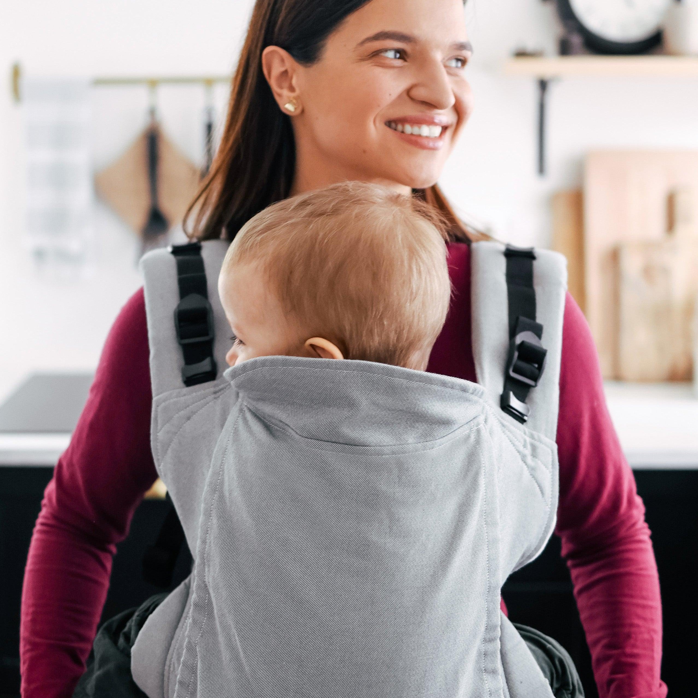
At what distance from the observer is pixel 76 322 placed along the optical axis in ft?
7.19

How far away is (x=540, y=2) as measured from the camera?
81.8 inches

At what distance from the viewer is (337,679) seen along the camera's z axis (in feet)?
2.34

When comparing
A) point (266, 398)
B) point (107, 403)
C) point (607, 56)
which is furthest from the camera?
point (607, 56)

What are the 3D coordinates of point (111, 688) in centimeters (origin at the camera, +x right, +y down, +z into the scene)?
(-23, 32, 87)

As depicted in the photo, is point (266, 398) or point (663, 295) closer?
point (266, 398)

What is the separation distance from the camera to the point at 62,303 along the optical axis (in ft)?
7.15

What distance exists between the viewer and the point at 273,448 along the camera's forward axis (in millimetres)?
742

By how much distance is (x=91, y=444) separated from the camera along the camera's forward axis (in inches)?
36.6

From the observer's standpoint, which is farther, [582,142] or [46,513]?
[582,142]

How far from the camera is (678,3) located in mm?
2028

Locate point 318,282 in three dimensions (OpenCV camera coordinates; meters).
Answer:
(-0.03, -0.05, 0.75)

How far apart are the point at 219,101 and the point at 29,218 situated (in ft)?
1.71

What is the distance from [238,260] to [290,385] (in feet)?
0.41

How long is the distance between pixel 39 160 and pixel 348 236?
1523 mm

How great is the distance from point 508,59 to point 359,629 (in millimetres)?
1610

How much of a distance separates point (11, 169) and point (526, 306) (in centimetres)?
159

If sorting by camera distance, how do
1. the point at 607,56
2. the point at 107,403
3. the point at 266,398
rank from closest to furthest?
the point at 266,398 → the point at 107,403 → the point at 607,56

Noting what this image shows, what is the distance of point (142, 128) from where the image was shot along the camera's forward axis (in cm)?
210

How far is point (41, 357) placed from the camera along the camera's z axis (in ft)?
7.17

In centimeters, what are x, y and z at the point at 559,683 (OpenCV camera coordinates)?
(20, 31, 87)

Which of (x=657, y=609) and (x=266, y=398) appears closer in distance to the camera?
(x=266, y=398)

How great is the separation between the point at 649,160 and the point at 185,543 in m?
1.44
